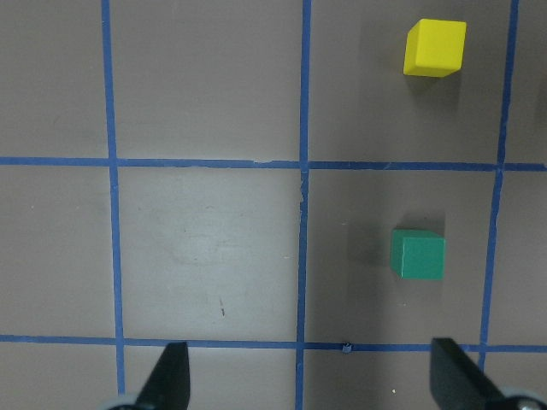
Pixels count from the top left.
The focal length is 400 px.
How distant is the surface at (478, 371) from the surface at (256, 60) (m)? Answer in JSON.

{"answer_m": 0.431}

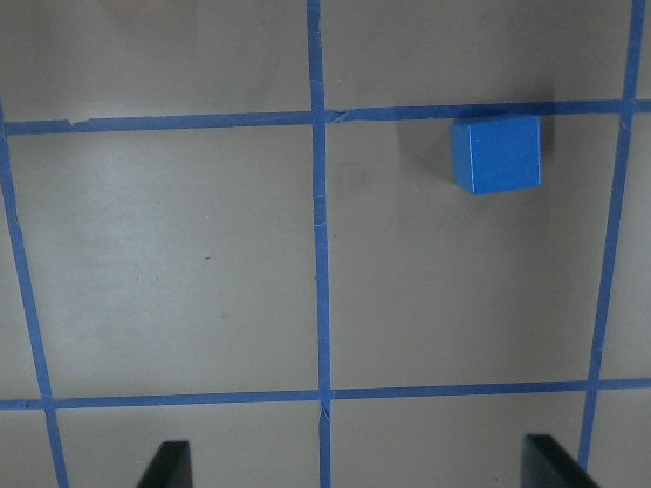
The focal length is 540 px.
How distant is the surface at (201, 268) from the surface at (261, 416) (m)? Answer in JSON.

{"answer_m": 0.147}

